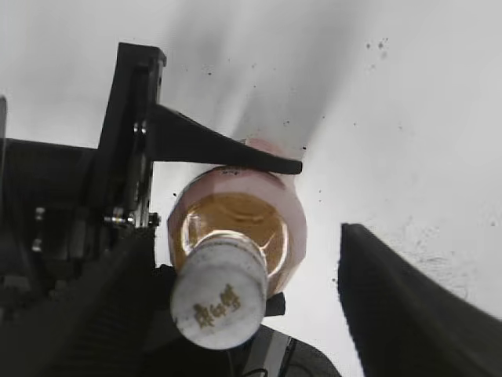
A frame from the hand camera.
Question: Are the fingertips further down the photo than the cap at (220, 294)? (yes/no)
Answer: no

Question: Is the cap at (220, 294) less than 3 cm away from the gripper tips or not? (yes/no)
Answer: yes

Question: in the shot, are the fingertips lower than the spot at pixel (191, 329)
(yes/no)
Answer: no

